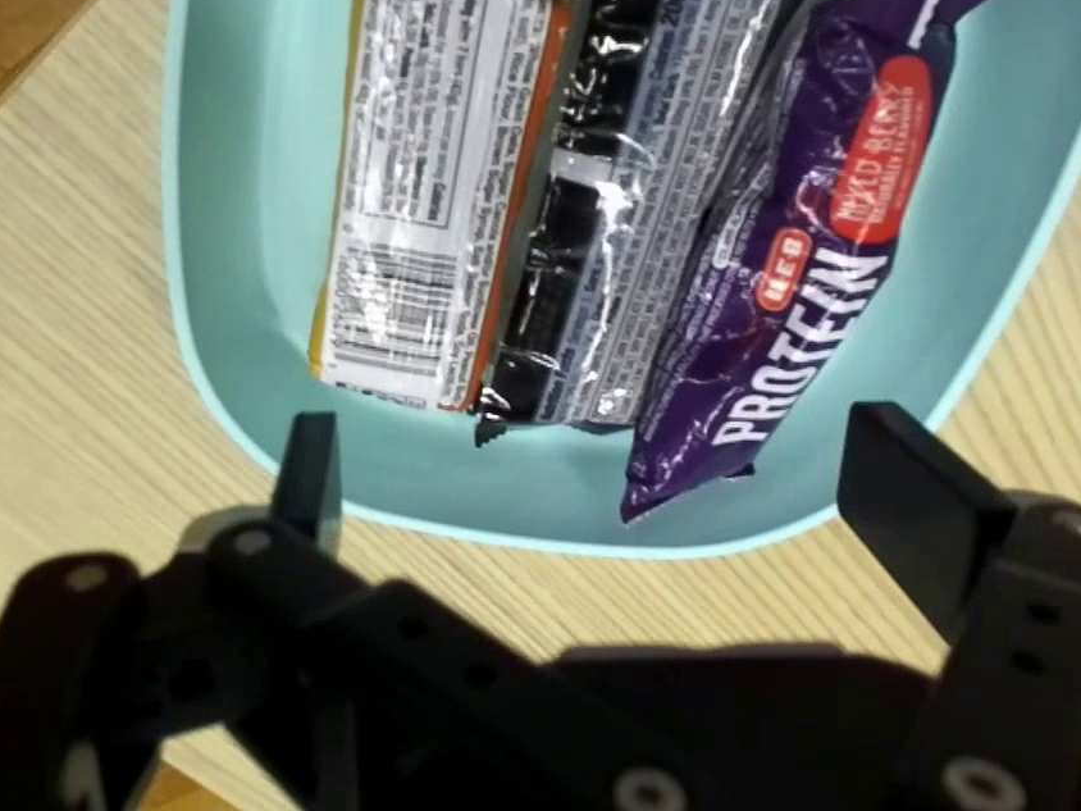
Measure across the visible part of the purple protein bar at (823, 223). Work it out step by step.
True size ≈ 3.8 cm
Endpoints: (724, 172), (891, 258)
Size in pixels = √((891 − 724)² + (258 − 172)²) = 188 px
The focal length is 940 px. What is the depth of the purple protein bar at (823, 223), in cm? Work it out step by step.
Depth = focal length × true size / size in pixels = 940 × 3.8 / 188 = 19.0 cm
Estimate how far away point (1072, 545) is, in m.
0.110
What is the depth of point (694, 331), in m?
0.219
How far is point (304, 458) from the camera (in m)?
0.139
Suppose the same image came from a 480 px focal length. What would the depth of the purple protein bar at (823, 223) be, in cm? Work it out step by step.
Depth = focal length × true size / size in pixels = 480 × 3.8 / 188 = 9.7 cm
